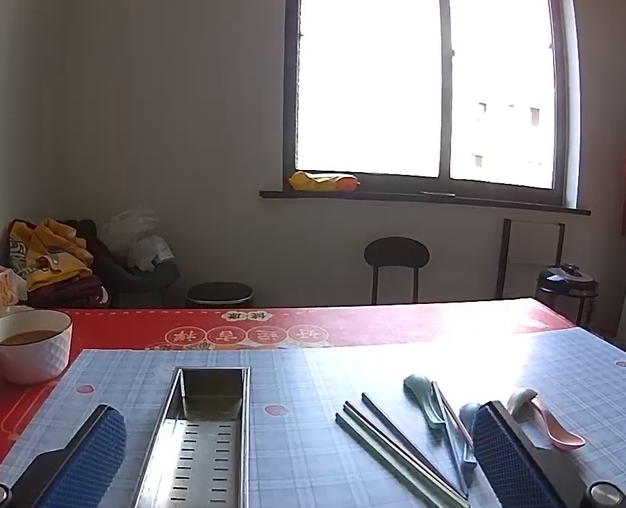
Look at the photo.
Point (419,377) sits 56.1 cm from the camera.
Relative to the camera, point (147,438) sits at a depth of 41.9 cm.
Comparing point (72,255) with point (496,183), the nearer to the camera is point (72,255).
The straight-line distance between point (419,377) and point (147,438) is 36.3 cm.
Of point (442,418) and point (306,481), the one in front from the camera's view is point (306,481).
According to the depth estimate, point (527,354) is 66.1 cm from the camera.
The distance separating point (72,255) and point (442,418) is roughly 104.0 cm.
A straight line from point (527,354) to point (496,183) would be 132.8 cm long.
